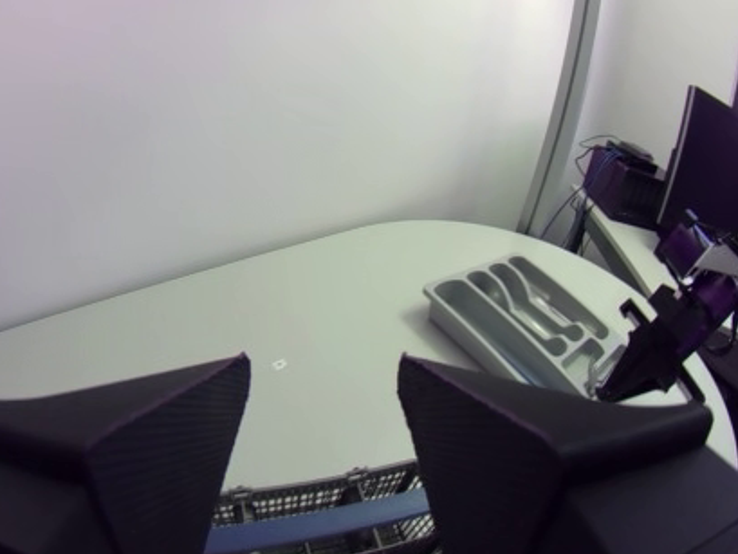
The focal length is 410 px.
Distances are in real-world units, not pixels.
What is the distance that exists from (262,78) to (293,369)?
1.514ft

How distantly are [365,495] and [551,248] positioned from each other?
33.30 inches

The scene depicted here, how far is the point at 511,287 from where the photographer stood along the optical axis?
0.76 meters

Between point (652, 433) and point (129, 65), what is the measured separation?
2.070ft

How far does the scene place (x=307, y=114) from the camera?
694 millimetres

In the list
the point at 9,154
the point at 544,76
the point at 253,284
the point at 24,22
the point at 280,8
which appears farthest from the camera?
the point at 544,76

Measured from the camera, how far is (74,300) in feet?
1.86

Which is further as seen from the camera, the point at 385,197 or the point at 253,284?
the point at 385,197

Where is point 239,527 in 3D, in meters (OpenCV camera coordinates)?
(-0.066, 0.137, 0.183)

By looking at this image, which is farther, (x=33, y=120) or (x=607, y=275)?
(x=607, y=275)

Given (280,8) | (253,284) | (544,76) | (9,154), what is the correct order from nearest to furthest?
(9,154) < (280,8) < (253,284) < (544,76)

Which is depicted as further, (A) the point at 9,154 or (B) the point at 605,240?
(B) the point at 605,240

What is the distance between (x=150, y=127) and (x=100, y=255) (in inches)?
8.99

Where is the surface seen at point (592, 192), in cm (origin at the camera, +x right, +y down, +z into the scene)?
(83.3, -30.0, 132.9)

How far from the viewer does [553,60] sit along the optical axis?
1129 mm

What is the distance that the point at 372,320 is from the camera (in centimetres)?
67.2

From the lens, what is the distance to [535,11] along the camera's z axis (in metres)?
0.94

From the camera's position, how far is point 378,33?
687 millimetres

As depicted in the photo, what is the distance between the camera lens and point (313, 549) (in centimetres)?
33.9

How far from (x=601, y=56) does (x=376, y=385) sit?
1727 mm

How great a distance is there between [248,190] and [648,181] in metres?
1.29

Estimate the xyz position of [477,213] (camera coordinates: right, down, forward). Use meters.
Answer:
(0.348, -0.198, 1.264)

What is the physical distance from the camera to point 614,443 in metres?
0.04
